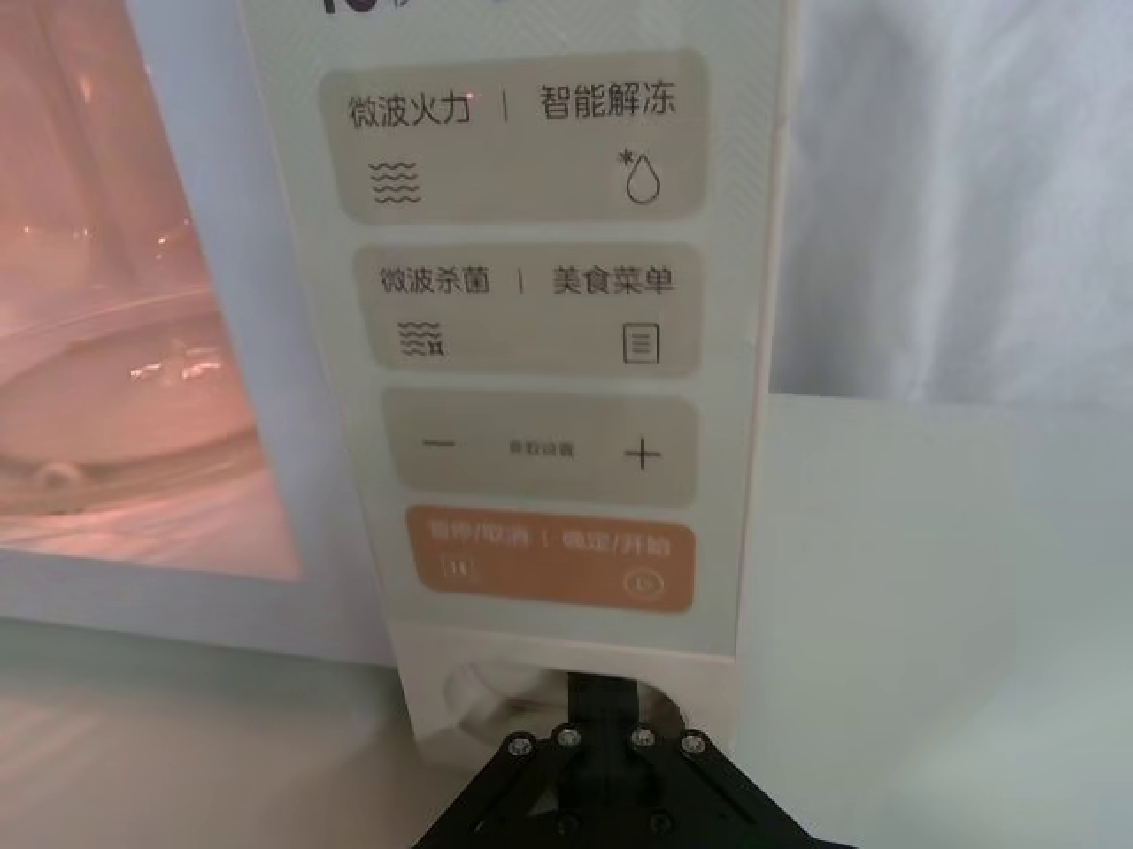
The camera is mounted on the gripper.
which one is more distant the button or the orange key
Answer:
the button
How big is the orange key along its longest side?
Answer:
~6 centimetres
